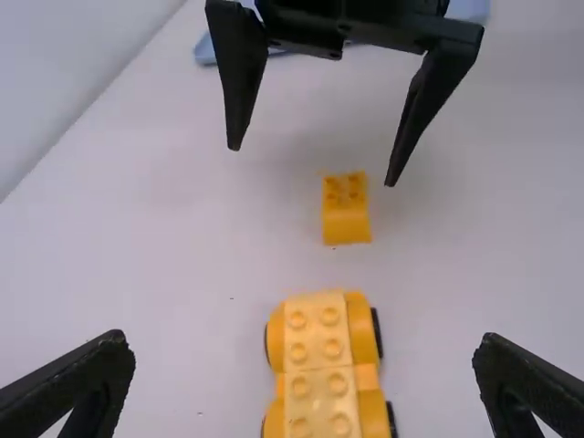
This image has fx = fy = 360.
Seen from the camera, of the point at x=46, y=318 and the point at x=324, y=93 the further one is the point at x=324, y=93.
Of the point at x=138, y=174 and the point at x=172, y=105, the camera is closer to the point at x=138, y=174.
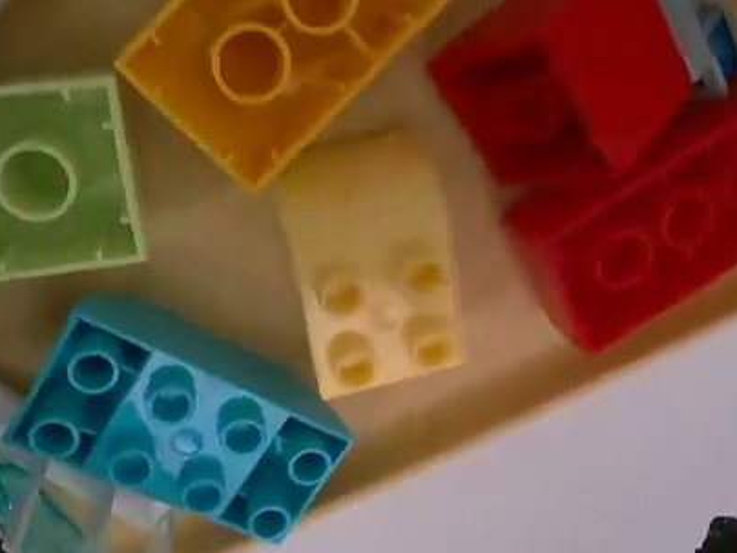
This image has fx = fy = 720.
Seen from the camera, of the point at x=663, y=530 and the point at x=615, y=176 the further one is the point at x=663, y=530.
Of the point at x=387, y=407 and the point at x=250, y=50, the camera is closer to the point at x=250, y=50.
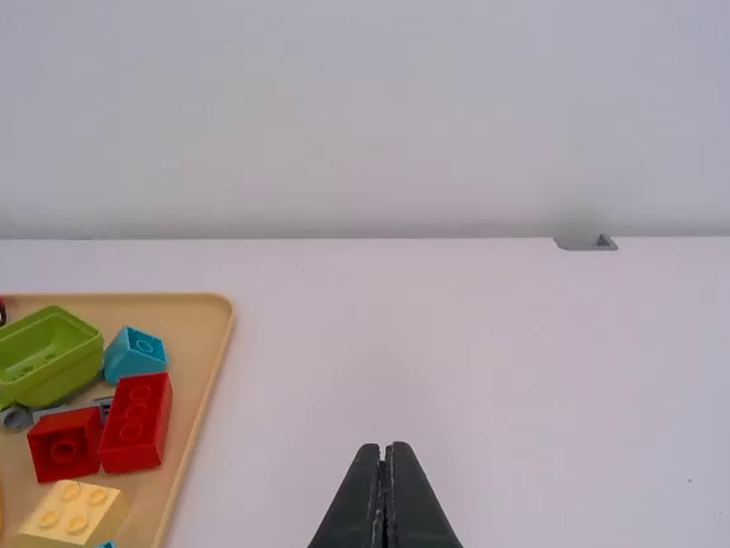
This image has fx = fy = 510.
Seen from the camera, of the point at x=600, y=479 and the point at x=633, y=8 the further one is the point at x=633, y=8.
